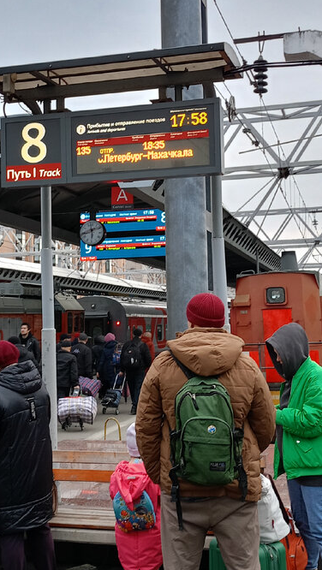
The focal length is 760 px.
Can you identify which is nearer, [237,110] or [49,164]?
[49,164]

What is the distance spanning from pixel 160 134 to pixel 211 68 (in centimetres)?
82

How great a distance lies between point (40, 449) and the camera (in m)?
5.01

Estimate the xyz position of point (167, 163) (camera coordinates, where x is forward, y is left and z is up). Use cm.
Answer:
(706, -6, 113)

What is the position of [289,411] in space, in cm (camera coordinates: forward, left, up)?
(473, -78, -77)

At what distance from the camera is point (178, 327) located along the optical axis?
7297 mm

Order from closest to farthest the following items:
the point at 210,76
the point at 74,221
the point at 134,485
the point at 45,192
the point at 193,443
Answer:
1. the point at 193,443
2. the point at 134,485
3. the point at 210,76
4. the point at 45,192
5. the point at 74,221

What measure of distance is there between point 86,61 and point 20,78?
2.64 ft

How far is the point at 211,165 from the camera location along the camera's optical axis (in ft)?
22.9

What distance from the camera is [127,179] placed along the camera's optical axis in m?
7.24

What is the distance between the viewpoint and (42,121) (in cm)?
752

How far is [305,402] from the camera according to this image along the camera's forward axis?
4.72 meters

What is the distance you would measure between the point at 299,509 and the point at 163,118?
12.6 feet

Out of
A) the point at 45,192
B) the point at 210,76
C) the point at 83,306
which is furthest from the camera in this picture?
the point at 83,306

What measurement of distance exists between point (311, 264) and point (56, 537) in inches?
1715

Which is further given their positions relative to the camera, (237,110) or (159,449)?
(237,110)

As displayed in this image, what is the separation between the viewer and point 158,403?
4013 mm

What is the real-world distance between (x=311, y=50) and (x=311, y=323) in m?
7.96

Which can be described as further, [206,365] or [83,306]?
[83,306]

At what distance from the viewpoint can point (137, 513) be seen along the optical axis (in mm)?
4820

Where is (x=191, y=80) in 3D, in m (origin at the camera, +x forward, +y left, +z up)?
(7.31, -0.30, 2.00)

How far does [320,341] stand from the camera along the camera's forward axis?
13890 mm

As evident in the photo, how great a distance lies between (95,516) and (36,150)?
366 centimetres
